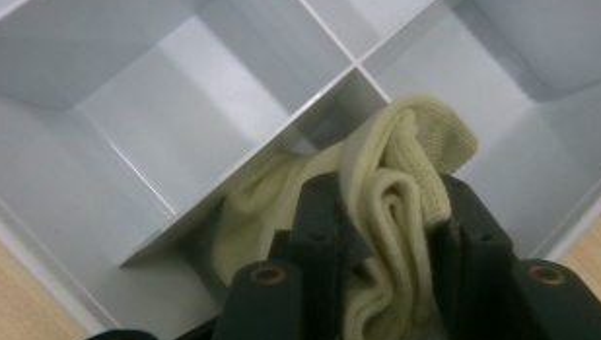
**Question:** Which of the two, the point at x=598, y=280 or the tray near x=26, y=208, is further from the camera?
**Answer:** the point at x=598, y=280

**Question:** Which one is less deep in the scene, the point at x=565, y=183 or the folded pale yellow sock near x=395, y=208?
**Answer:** the folded pale yellow sock near x=395, y=208

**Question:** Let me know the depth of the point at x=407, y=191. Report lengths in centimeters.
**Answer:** 8.3 cm

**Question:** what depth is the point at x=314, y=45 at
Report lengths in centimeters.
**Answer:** 12.4 cm

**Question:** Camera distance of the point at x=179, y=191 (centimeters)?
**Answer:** 15.7 cm

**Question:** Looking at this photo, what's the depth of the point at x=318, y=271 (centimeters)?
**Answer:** 7.1 cm

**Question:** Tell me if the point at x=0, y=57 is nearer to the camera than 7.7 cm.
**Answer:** no

